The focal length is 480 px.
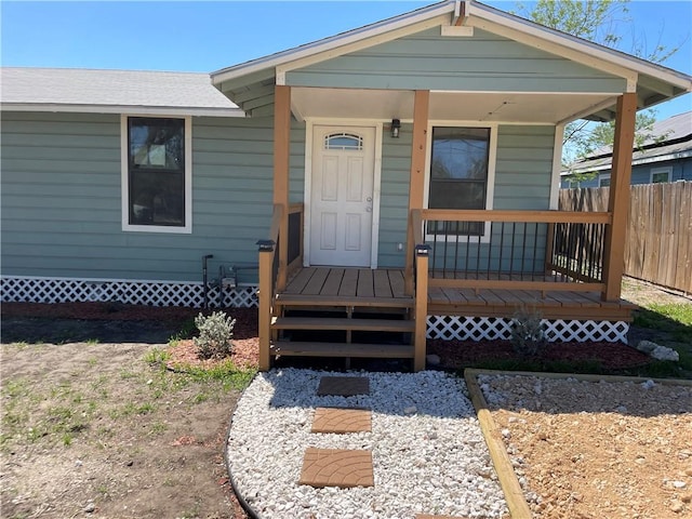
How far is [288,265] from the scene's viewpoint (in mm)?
5523

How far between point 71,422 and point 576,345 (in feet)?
15.3

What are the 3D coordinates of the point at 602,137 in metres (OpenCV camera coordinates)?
(7.81, -3.70, 14.58)

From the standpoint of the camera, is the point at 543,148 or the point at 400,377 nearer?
the point at 400,377

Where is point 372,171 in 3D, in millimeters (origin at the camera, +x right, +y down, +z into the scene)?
(373, -1241, 6750)

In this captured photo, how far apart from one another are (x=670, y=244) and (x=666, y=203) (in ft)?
2.43

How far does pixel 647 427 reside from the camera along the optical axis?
3.24m

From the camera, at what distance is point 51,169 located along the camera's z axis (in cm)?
676

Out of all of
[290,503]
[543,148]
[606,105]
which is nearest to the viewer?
[290,503]

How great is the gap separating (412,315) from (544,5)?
41.4 feet

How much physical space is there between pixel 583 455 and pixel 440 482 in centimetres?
94

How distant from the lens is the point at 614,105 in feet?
18.1

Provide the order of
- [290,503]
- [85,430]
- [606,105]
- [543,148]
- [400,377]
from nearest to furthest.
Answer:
[290,503] < [85,430] < [400,377] < [606,105] < [543,148]

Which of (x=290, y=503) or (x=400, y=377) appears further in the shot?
(x=400, y=377)

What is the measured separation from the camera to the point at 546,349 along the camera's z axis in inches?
190

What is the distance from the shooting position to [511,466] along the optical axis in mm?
2693

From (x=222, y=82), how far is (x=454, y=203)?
142 inches

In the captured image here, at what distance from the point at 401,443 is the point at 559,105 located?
14.5 feet

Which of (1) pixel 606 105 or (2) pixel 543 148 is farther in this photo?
(2) pixel 543 148

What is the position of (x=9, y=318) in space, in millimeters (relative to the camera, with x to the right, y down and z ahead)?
(-4268, 747, 6074)

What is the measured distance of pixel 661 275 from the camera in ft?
28.4

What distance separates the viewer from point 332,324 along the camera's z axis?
14.7 feet

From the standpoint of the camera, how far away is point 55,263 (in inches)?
272
